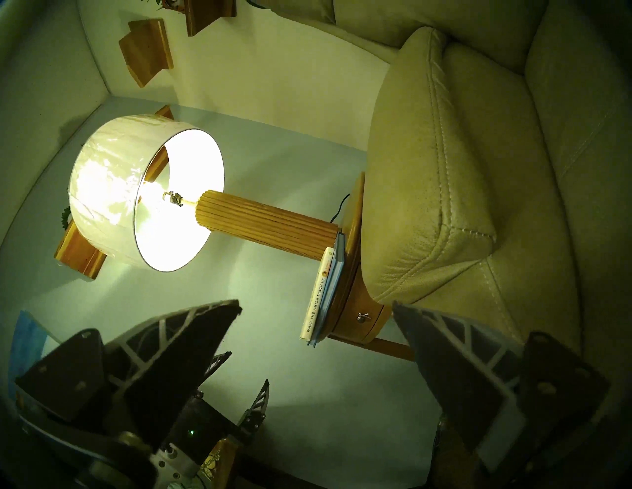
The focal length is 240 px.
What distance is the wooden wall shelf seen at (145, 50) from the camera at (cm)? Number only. 97.7
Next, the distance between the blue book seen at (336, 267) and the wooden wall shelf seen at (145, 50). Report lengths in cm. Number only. 145.4
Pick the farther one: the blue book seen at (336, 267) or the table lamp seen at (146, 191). table lamp
